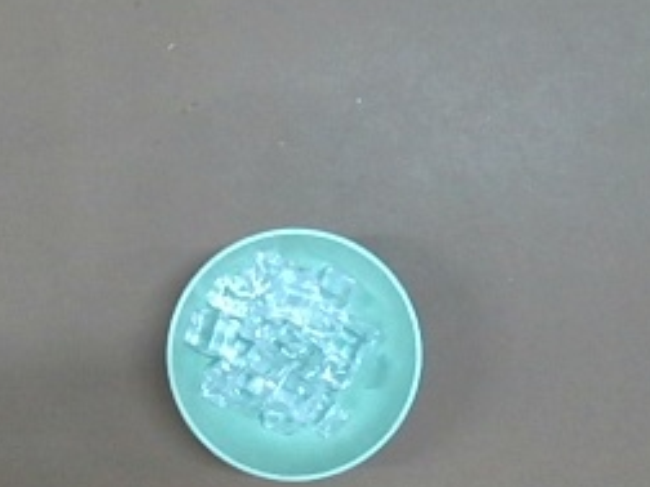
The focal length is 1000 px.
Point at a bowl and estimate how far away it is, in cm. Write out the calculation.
Position in the image: (380, 395)
Opposite edges: (204, 264), (383, 443)
Apparent span = sqrt((383 - 204)**2 + (443 - 264)**2) = 253 px
Actual span ~ 13.6 cm
Distance = focal length * actual span / apparent span = 1000 * 13.6 / 253 = 53.8 cm
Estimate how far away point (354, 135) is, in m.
0.561
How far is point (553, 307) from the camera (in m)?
0.576
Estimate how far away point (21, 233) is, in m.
0.570
